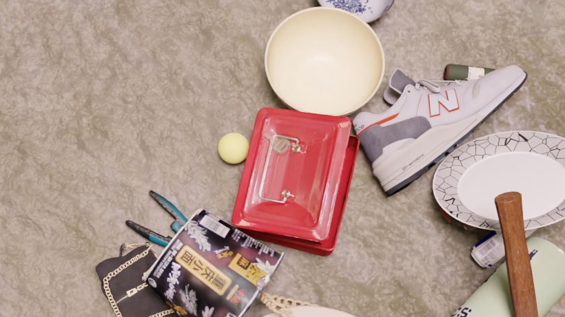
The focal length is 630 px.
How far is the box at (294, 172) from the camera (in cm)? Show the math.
Edges: (317, 113), (283, 246)
Physical size: about 16.9 cm
Size in the image = sqrt((317 - 283)^2 + (246 - 113)^2) = 137 px
Depth = focal length * physical size / size in the image = 630 * 16.9 / 137 = 77.7 cm
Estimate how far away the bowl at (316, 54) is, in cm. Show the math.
Edges: (263, 61), (385, 61)
Physical size: about 15.8 cm
Size in the image = 385 - 263 = 122 px
Depth = focal length * physical size / size in the image = 630 * 15.8 / 122 = 81.6 cm
